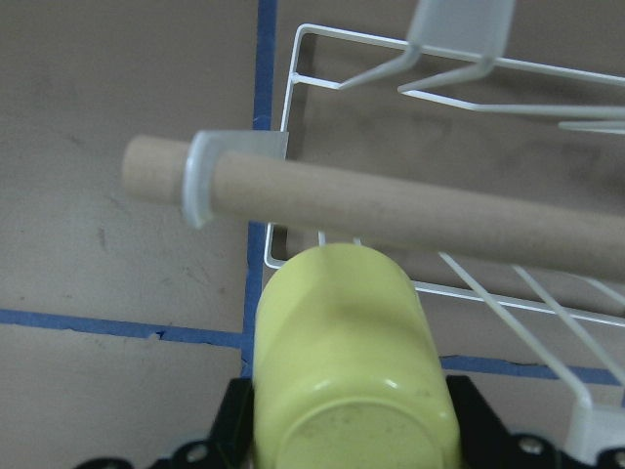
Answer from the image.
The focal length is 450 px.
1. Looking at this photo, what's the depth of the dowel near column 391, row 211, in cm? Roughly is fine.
Approximately 9 centimetres.
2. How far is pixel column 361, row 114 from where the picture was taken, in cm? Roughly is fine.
Approximately 25 centimetres.
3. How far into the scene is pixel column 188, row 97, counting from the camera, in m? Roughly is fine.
Approximately 0.25 metres.
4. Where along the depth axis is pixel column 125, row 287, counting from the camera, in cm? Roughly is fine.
Approximately 28 centimetres.
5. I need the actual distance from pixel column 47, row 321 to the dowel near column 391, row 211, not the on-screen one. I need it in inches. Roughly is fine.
Approximately 11 inches.
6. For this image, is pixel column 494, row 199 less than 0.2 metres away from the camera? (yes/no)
Yes.
